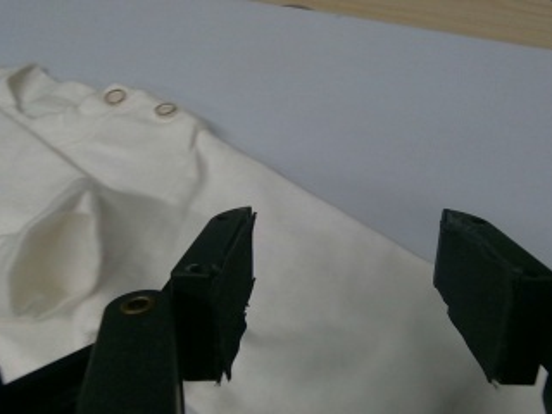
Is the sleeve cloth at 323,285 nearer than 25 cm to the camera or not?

Yep

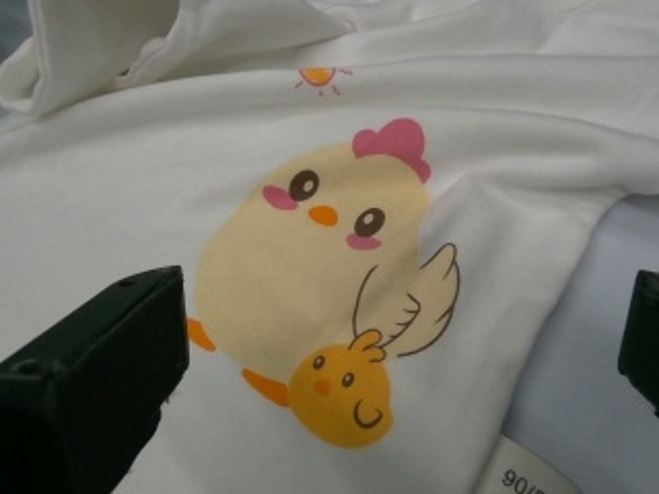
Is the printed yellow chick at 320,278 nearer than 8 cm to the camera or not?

Nope

